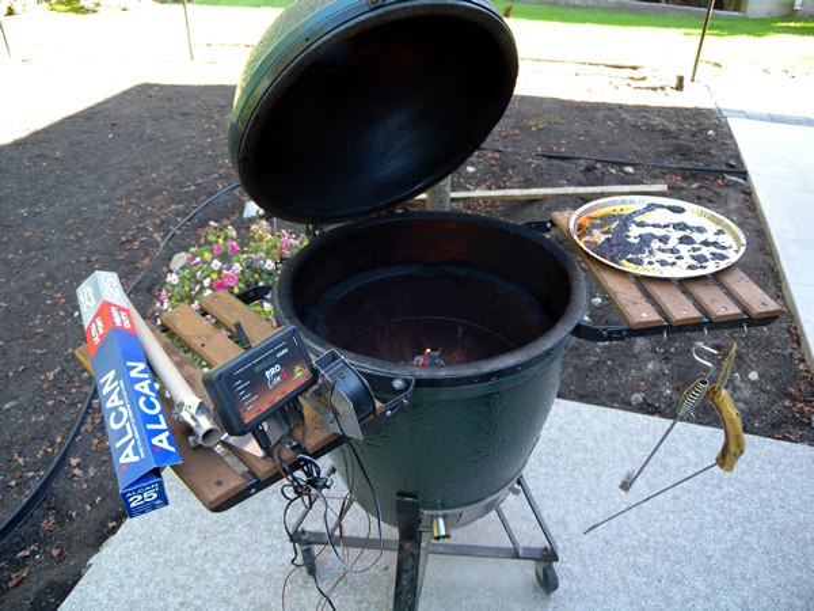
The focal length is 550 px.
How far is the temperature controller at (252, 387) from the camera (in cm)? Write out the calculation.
Edge pixels: (214, 413), (309, 356)
True span ~ 21.1 cm
Apparent span = sqrt((309 - 214)**2 + (413 - 356)**2) = 111 px
Depth = focal length * true span / apparent span = 550 * 21.1 / 111 = 104.5 cm
